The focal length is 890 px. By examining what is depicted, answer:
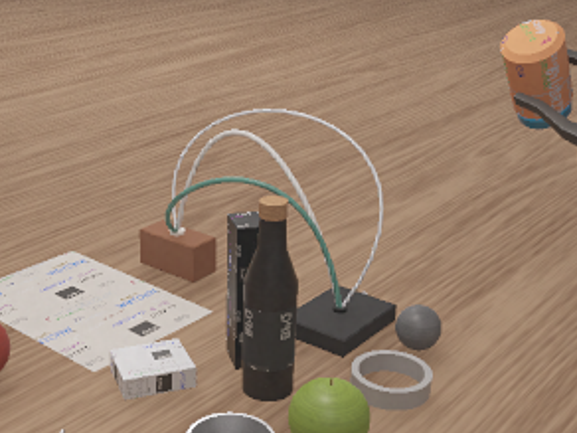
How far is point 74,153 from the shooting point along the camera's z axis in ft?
5.925

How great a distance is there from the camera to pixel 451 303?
1241 mm

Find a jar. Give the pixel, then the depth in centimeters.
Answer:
(538, 68), 91.2 centimeters

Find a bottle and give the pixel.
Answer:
(269,309)

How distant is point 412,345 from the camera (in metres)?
1.095

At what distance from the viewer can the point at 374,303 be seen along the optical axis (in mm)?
1175

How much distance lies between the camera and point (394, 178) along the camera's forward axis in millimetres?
1718

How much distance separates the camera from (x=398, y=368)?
1063 mm

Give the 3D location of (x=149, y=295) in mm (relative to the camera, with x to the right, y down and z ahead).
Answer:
(-195, 110, 1226)

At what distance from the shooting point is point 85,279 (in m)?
1.264

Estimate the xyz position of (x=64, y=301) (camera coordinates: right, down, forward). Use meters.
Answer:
(-0.309, 0.116, 1.199)

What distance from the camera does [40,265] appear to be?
1.302 m
